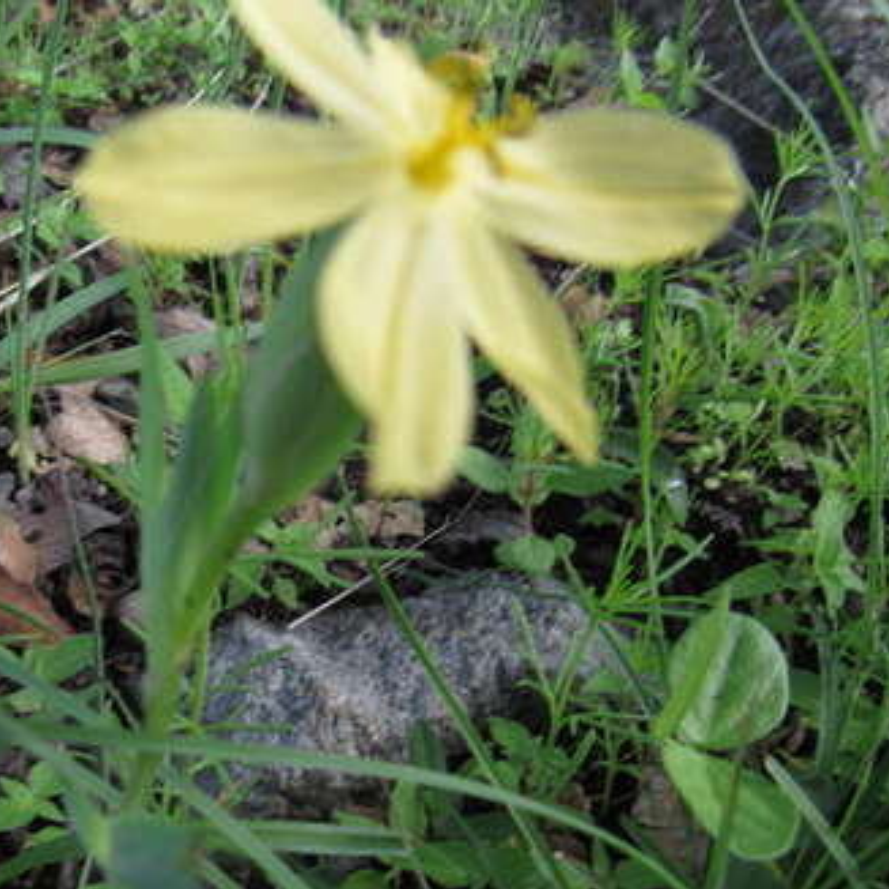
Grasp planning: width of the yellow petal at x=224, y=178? 0.015 m
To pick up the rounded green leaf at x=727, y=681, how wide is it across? 0.021 m
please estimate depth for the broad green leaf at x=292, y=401 0.191 m
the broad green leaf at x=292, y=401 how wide 0.014 m
